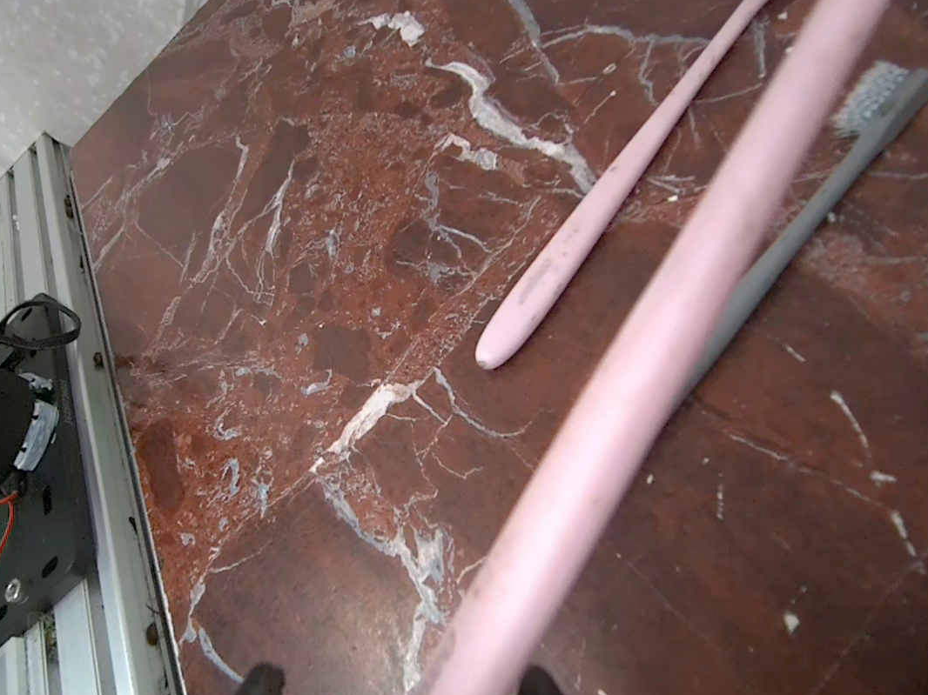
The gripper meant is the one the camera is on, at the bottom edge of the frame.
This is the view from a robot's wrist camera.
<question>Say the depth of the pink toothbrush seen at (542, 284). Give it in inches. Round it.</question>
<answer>The depth of the pink toothbrush seen at (542, 284) is 8 in.</answer>
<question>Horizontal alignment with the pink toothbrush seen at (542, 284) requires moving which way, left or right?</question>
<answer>To line up with the pink toothbrush seen at (542, 284), the gripper must shift right.</answer>
